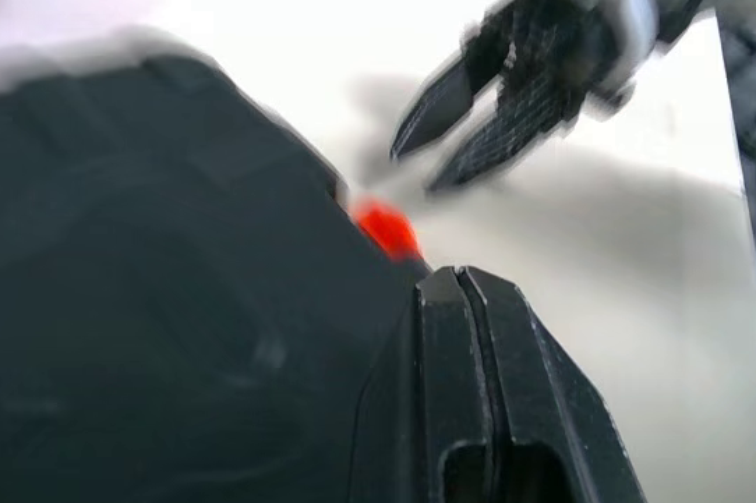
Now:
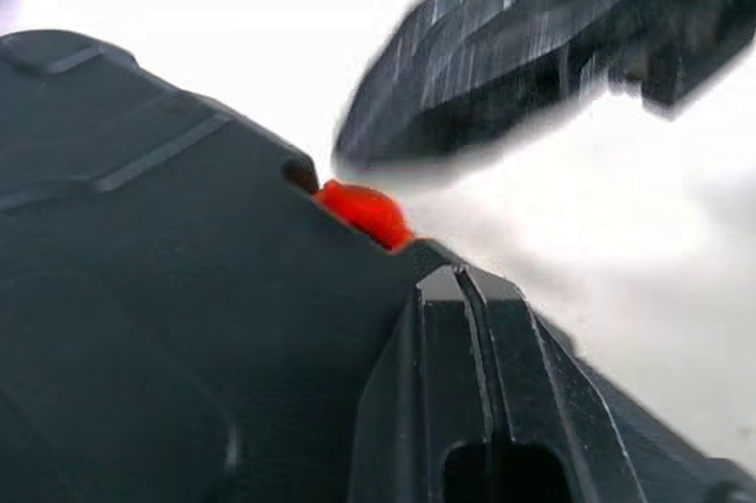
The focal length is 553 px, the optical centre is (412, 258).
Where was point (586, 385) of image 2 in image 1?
on the gripper
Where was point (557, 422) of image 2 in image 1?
on the gripper
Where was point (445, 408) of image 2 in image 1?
on the gripper
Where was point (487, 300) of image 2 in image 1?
on the gripper
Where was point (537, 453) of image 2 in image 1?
on the gripper
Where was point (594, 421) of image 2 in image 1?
on the gripper
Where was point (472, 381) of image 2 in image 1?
on the gripper
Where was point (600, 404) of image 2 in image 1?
on the gripper
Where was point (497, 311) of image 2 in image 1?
on the gripper
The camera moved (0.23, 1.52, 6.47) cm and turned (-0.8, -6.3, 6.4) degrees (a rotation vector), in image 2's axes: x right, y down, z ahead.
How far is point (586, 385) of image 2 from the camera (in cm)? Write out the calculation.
In image 1: it moves with the camera, so can't triangulate
Depth by eye ≈ 6.7 cm
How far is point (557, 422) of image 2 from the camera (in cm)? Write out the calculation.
In image 1: it moves with the camera, so can't triangulate
Depth by eye ≈ 6.1 cm
